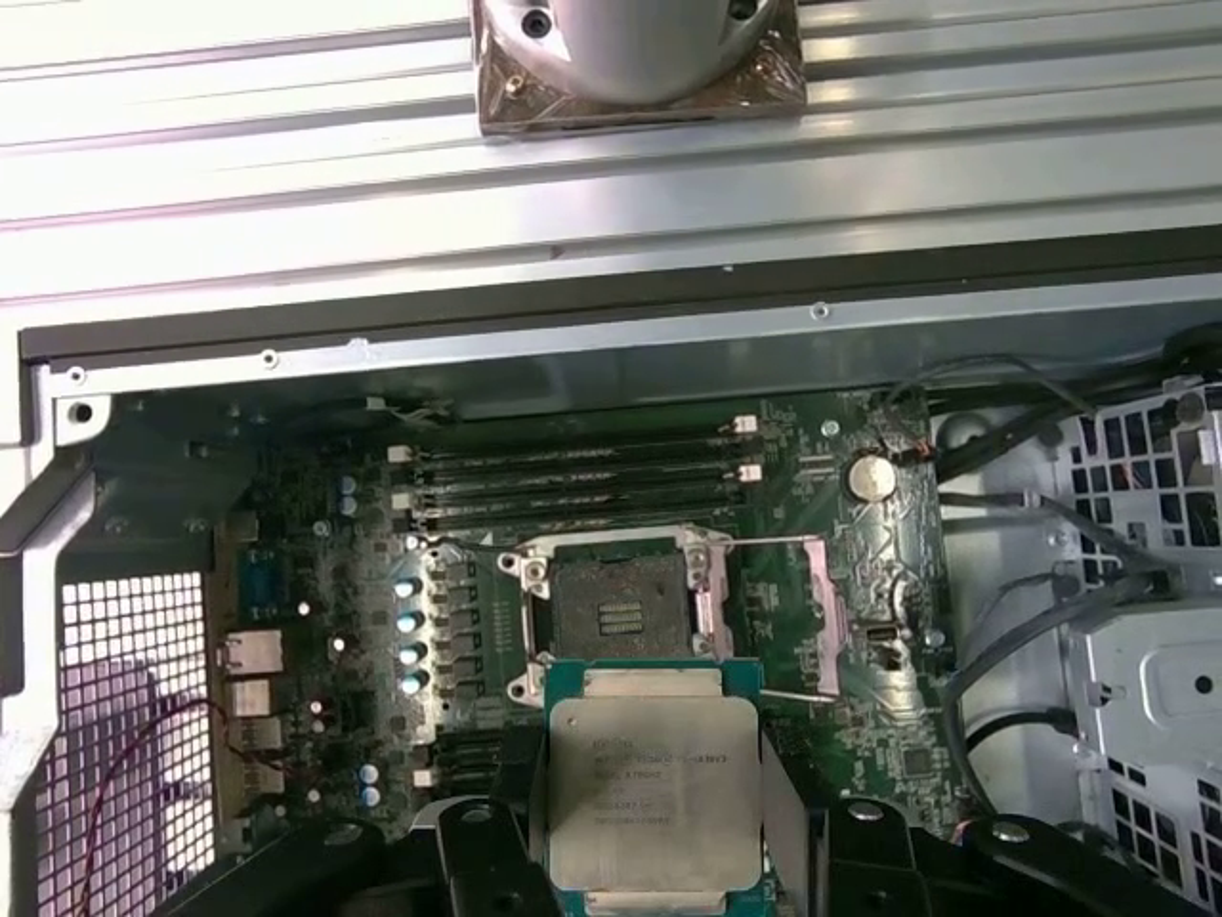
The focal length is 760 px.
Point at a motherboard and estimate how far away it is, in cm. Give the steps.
Location: (422, 562)
Edge pixels: (221, 626), (946, 613)
Span in pixels = √((946 - 221)² + (626 - 613)²) = 725 px
Actual span ≈ 30.4 cm
Depth = focal length · actual span / span in pixels = 760 · 30.4 / 725 = 31.9 cm
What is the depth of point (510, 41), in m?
0.349
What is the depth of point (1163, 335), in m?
0.279
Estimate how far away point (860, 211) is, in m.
0.362
